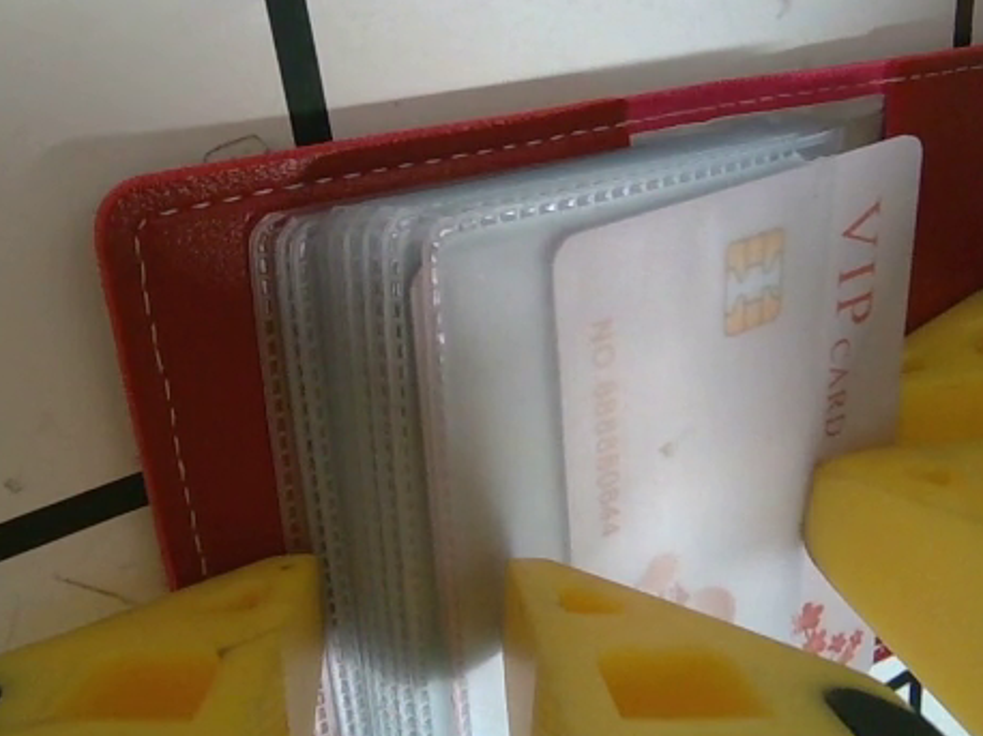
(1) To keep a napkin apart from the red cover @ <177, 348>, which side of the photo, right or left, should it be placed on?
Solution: right
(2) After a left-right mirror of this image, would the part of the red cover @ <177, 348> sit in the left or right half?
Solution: right
